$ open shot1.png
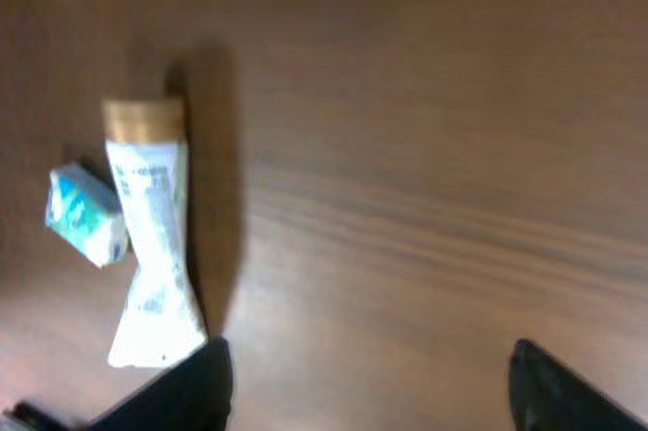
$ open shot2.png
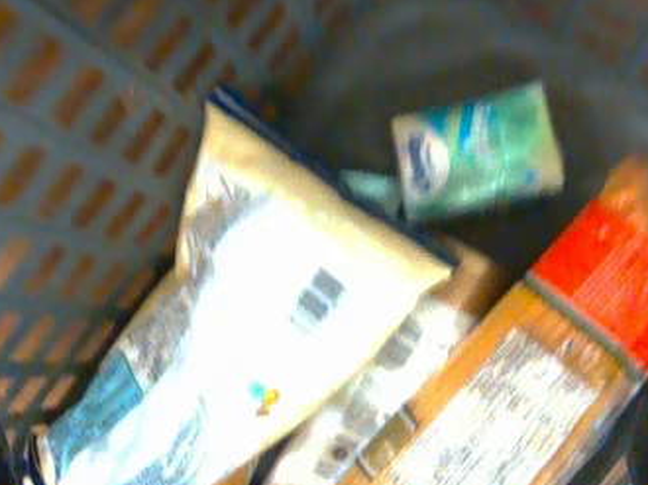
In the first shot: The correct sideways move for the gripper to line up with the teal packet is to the left.
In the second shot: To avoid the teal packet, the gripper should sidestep left.
